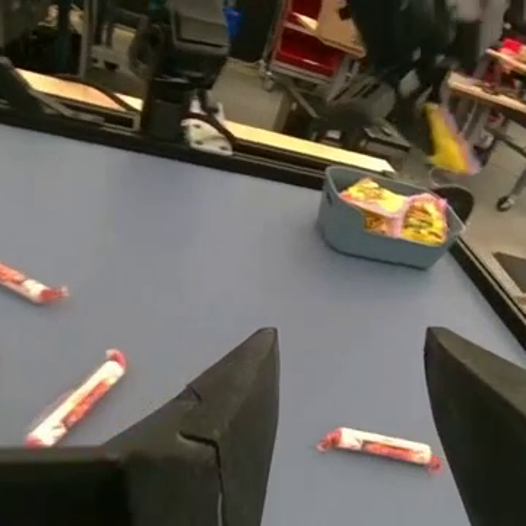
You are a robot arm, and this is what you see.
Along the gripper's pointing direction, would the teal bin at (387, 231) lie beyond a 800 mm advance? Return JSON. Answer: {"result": false}
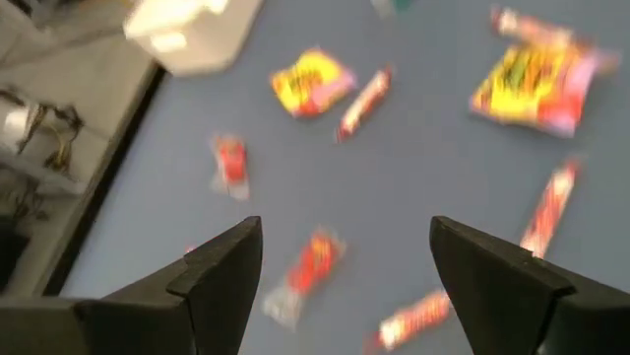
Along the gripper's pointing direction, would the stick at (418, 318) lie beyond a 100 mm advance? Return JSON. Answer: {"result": false}
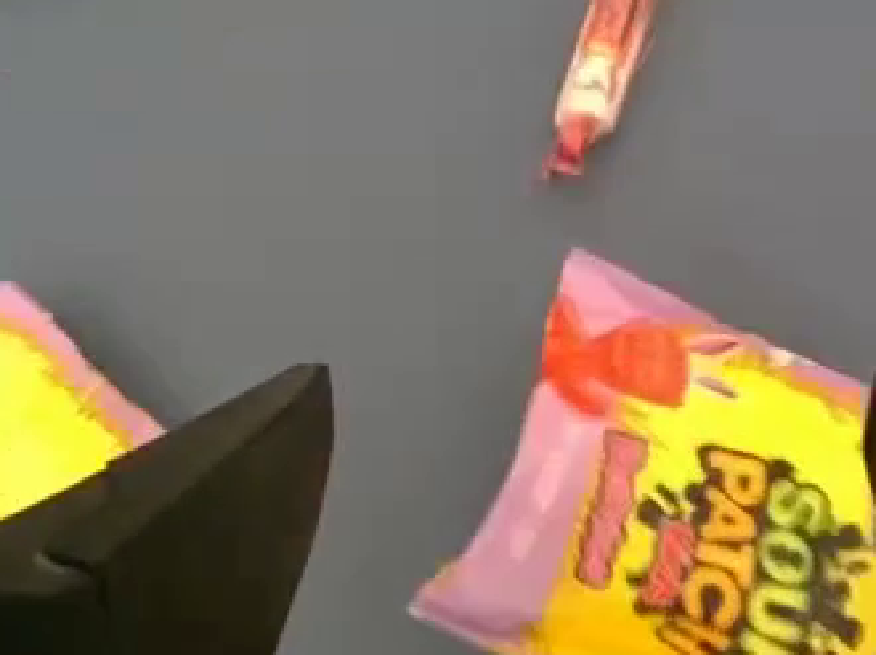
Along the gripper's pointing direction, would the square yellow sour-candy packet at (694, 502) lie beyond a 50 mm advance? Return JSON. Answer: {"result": false}
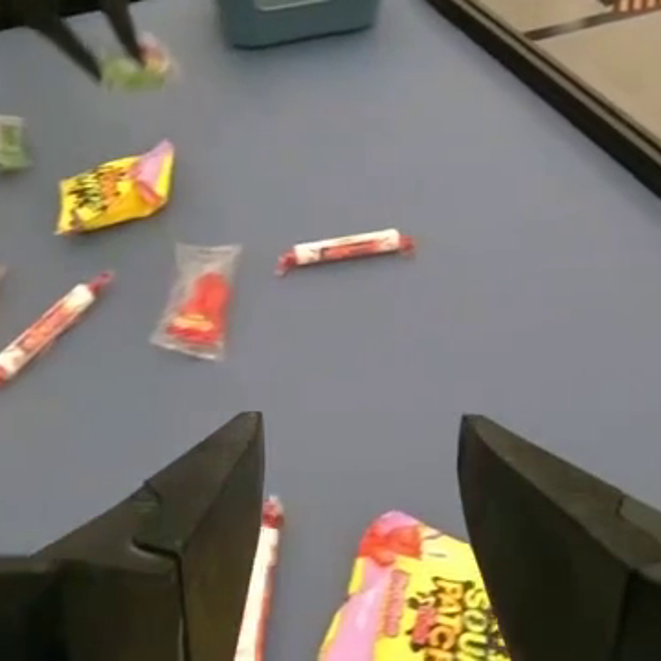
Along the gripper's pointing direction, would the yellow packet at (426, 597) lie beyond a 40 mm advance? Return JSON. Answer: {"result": true}
